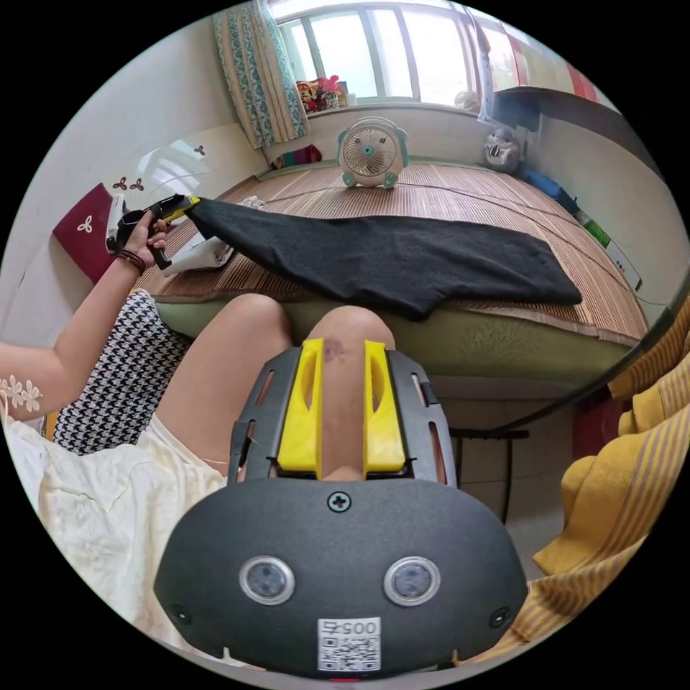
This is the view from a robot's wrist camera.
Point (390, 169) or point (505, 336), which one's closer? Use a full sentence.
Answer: From the camera's viewpoint, the closer of point (505, 336) and point (390, 169) is point (505, 336).
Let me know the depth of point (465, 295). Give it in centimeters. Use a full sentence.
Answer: Along the camera's viewing axis, point (465, 295) is 34.5 centimeters out.
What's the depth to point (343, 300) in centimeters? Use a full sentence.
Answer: The range from the camera to point (343, 300) is 39.2 centimeters.
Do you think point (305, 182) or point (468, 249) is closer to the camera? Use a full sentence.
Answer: Depth-wise, of point (305, 182) and point (468, 249), the nearer is point (468, 249).
